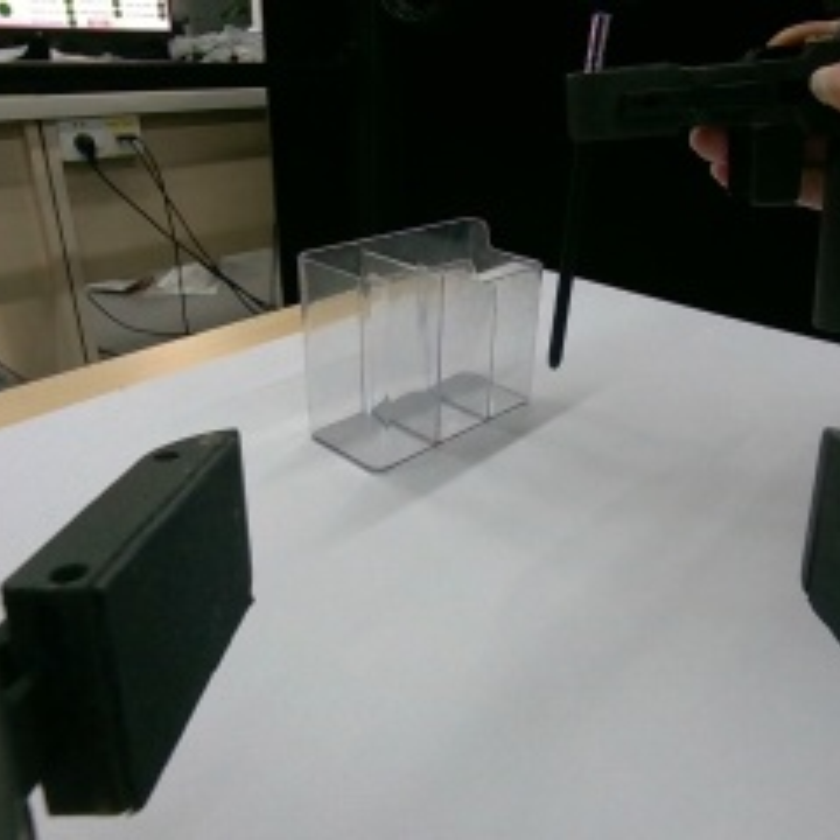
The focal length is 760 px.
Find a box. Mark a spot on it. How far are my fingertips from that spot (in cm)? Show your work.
Where the fingertips would meet: pixel (533, 470), depth ≈ 11.4 cm
Box: pixel (421, 337), depth ≈ 37.1 cm
Forward = object depth - fingertip depth = 37.1 - 11.4 = 25.7 cm
Right of the fingertips ≈ -3.3 cm
Down from the fingertips ≈ -4.8 cm
Total distance = √(forward² + right² + down²) = √(25.7² + (-3.3)² + (-4.8)²) = 26.4 cm
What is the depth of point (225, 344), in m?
0.58
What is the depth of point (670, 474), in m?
0.40
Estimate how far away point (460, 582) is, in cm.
31.6
